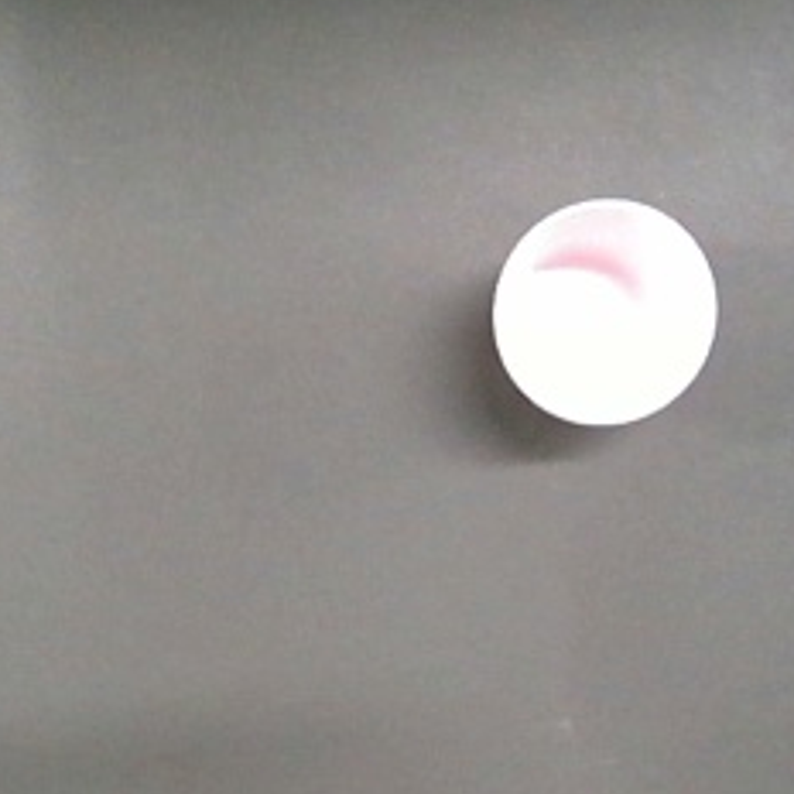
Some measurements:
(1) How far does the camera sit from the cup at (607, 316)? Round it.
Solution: 52 cm.
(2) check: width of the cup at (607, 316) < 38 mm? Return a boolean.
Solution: False
